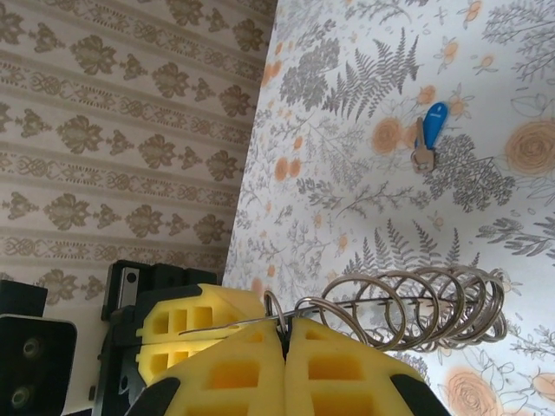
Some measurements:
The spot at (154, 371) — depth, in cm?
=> Approximately 15.6 cm.
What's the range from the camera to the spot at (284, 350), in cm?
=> Looks like 7.3 cm.
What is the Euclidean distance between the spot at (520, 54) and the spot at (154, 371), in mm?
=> The distance is about 331 mm.
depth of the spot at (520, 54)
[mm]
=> Close to 261 mm.
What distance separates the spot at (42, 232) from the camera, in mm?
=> Roughly 594 mm from the viewpoint.
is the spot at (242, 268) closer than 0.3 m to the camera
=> nope
